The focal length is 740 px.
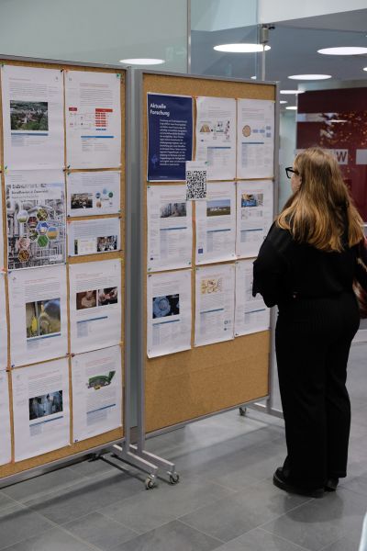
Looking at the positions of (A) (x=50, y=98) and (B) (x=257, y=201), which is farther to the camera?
(B) (x=257, y=201)

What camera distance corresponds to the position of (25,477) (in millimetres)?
3324

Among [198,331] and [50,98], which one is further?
[198,331]

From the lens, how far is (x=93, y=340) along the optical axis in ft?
11.1

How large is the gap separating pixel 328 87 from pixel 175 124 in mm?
3091

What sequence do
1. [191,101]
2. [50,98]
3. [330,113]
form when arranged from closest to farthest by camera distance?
[50,98] → [191,101] → [330,113]

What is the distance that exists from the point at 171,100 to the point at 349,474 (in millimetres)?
2026

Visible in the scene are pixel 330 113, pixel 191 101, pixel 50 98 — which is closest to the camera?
pixel 50 98

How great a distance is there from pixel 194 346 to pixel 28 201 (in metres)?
1.25

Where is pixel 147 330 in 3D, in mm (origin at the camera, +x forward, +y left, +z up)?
(3590, 176, -266)

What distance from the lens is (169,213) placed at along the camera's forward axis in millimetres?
3580

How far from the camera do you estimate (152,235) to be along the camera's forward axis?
139 inches

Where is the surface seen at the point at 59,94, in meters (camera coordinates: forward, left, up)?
(3.07, 0.52, 0.75)

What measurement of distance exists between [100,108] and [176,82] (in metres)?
0.47

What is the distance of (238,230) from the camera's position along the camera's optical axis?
3945 mm

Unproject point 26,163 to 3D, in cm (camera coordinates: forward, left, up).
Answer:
(299, 64, 45)

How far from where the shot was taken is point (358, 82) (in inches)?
244

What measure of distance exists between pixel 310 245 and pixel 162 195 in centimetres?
78

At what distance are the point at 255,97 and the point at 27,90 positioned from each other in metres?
1.44

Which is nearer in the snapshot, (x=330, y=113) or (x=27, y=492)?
(x=27, y=492)

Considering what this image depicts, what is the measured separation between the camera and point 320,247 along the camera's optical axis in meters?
3.16

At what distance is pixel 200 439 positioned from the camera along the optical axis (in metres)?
4.11

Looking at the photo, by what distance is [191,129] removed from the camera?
3.62 meters
